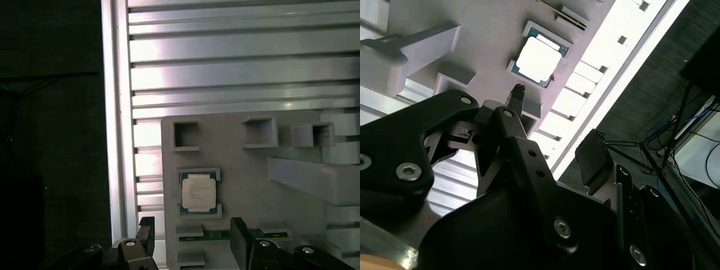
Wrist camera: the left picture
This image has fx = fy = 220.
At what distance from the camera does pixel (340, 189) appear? 16.1 cm
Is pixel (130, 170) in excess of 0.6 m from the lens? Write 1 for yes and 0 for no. 0
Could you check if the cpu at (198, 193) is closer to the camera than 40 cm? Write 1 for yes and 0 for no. 1
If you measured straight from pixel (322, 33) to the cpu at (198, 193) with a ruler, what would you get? 28.3 cm
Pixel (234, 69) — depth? 31.2 cm
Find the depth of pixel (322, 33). 31.2 cm
